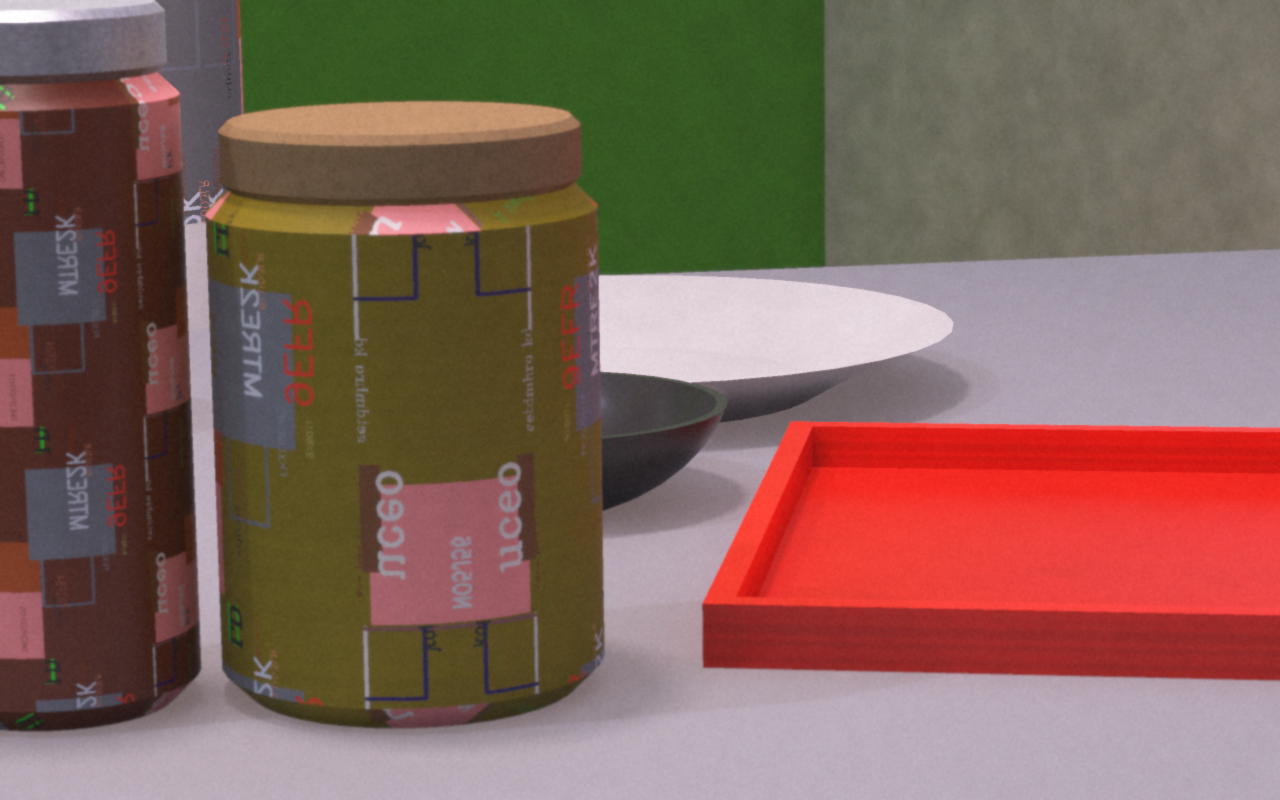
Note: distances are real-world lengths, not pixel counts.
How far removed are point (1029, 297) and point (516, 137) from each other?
62.8cm

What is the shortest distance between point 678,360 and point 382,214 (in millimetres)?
458

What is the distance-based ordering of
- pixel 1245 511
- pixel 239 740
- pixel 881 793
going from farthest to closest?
pixel 1245 511
pixel 239 740
pixel 881 793

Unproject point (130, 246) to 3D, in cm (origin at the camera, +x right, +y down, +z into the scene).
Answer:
(-10.7, -3.2, 70.1)

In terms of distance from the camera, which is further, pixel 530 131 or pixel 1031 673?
pixel 1031 673

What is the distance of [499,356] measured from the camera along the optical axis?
70.0cm

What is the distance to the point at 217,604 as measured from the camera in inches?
32.53

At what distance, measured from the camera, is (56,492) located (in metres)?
0.701

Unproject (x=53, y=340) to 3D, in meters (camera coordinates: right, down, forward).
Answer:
(-0.122, -0.012, 0.695)

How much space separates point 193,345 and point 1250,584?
19.98 inches

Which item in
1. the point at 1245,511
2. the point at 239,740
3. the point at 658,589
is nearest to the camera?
the point at 239,740

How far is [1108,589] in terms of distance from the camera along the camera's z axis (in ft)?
2.679

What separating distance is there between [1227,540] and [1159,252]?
302.9 cm

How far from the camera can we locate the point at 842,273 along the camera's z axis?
4.501ft

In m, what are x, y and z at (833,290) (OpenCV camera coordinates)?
(0.068, -0.039, 1.180)

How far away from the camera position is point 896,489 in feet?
3.070

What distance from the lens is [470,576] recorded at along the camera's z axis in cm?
70.5

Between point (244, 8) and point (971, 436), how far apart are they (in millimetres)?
3017

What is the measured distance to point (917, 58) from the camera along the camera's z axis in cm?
419.4

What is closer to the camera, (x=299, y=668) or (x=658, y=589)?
(x=299, y=668)

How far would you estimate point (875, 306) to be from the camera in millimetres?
1156

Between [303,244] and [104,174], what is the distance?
0.144 ft

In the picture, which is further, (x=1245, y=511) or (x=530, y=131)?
(x=1245, y=511)
